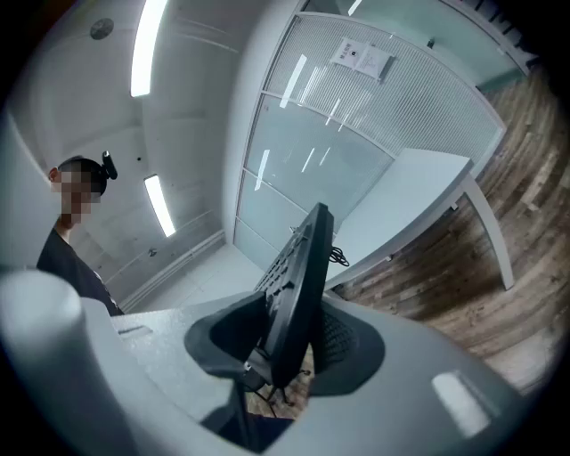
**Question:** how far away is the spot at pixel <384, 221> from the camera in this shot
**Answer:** 53cm

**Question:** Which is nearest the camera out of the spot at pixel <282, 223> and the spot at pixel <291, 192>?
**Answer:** the spot at pixel <291, 192>

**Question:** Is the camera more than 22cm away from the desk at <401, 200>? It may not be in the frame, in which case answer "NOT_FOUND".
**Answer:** yes

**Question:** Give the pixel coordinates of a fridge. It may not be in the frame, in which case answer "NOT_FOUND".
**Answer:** NOT_FOUND

